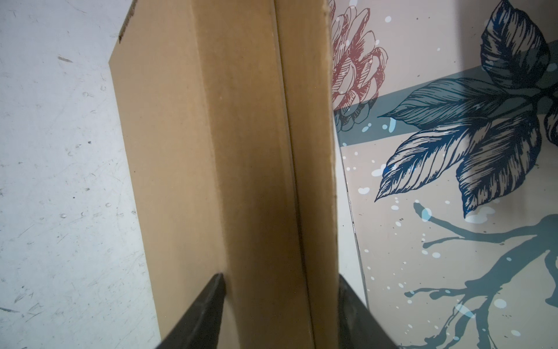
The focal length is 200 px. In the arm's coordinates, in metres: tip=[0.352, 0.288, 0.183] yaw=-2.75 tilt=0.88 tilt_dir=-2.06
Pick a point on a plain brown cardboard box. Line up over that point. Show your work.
Plain brown cardboard box: pixel (221, 68)
Where the gripper would land: (270, 281)
Error right in the picture ≈ -0.025 m
Error up in the picture ≈ 0.094 m
Picture right, in the arm's axes = (cos(yaw), sin(yaw)) = (cos(-2.75), sin(-2.75)) = (-0.924, -0.382)
Picture up, in the arm's axes = (-sin(yaw), cos(yaw)) = (0.382, -0.924)
Move = error right * picture right + error up * picture up = -0.025 * (-0.924, -0.382) + 0.094 * (0.382, -0.924) = (0.059, -0.077) m
New position = tip + move = (0.352, 0.288) + (0.059, -0.077) = (0.411, 0.211) m
Length of the move = sqrt(0.059^2 + (-0.077)^2) = 0.097 m
Lined up to begin with (within 0.02 m)? 0.097 >= 0.02, so no
